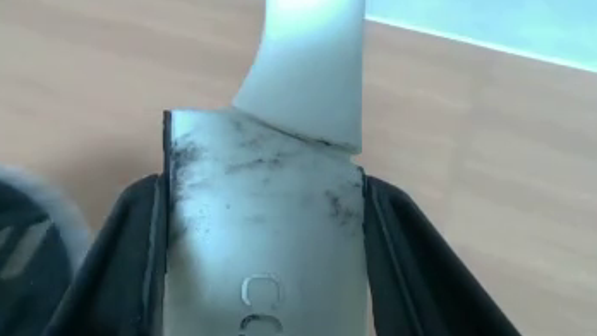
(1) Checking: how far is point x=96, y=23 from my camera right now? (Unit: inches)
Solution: ~26.4 inches
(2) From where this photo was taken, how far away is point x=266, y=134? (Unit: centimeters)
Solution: ~15.4 centimeters
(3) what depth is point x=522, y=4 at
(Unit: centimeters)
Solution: ~57.6 centimeters
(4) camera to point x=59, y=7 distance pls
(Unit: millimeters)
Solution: ~689 millimeters
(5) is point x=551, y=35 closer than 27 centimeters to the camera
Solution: no
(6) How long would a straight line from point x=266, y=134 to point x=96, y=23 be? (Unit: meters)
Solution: ~0.593 meters
